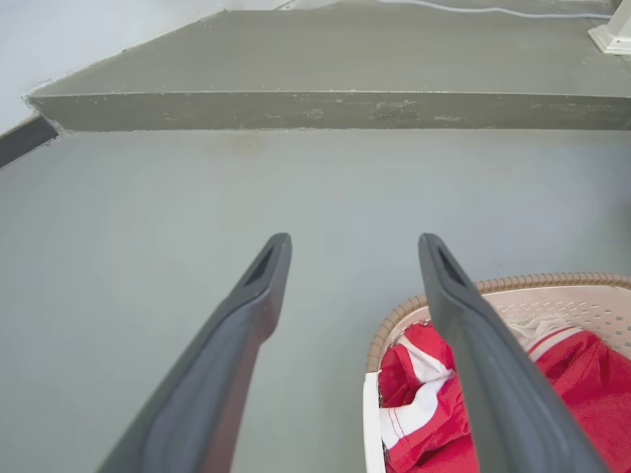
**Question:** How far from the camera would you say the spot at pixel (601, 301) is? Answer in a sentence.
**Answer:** The range from the camera to the spot at pixel (601, 301) is 27.9 centimetres.

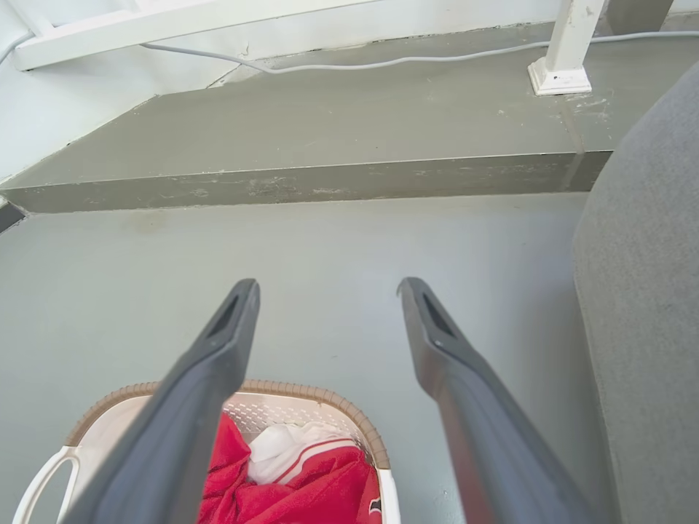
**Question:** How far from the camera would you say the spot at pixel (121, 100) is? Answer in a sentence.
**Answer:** The range from the camera to the spot at pixel (121, 100) is 67.9 centimetres.

